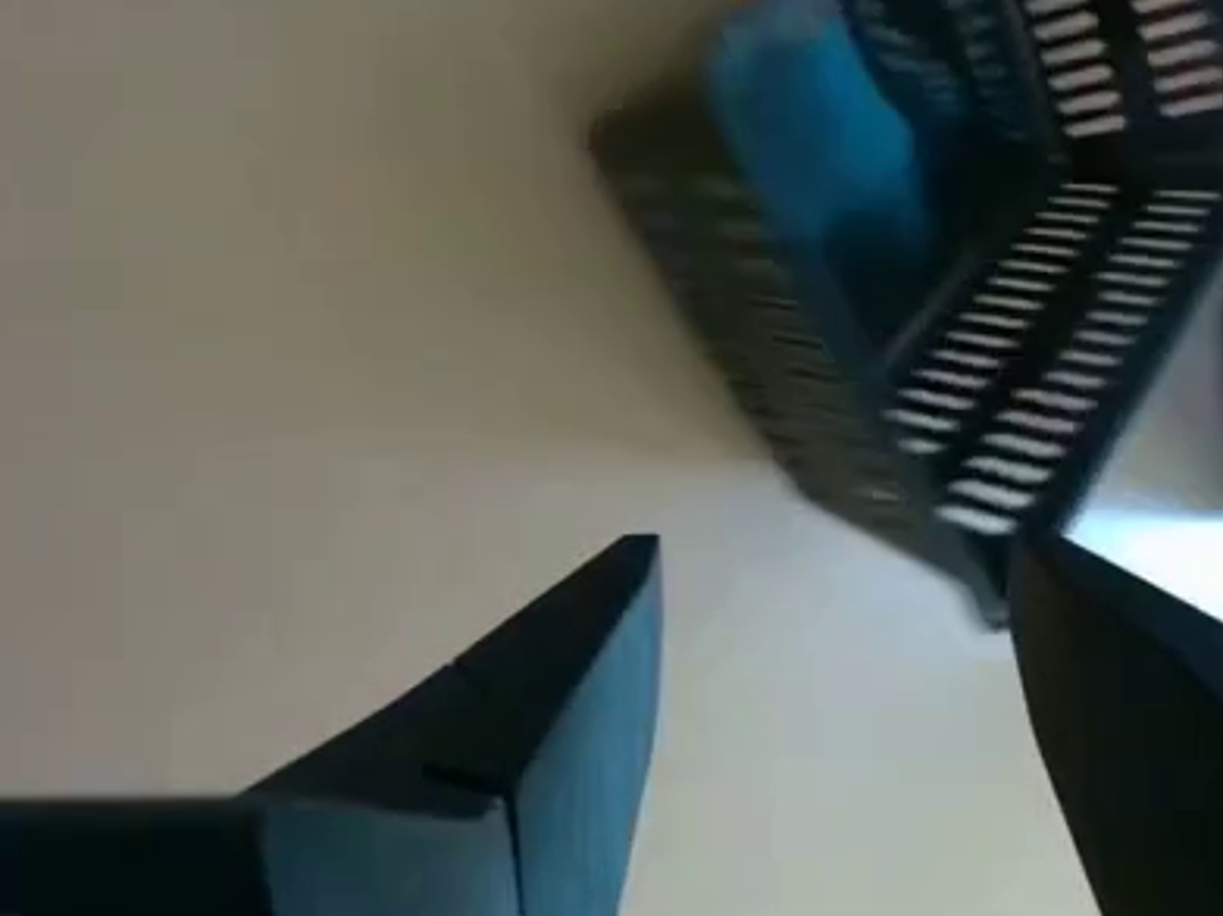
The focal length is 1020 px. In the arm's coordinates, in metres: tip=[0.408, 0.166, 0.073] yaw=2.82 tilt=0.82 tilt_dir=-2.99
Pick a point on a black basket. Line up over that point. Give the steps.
Black basket: pixel (936, 186)
Going straight down, the gripper lands at: (473, 525)
Offset right in the image ≈ 0.122 m
Offset up in the image ≈ 0.076 m
Image right, in the arm's axes = (cos(yaw), sin(yaw)) = (cos(2.82), sin(2.82)) = (-0.949, 0.316)
Image up, in the arm's axes = (-sin(yaw), cos(yaw)) = (-0.316, -0.949)
Move = offset right × image right + offset up × image up = 0.122 × (-0.949, 0.316) + 0.076 × (-0.316, -0.949) = (-0.140, -0.034) m
New position = tip + move = (0.408, 0.166) + (-0.140, -0.034) = (0.268, 0.132) m
Distance to move = √((-0.140)² + (-0.034)²) = 0.144 m
Lined up already (within 0.02 m)? 0.144 ≥ 0.02, so no
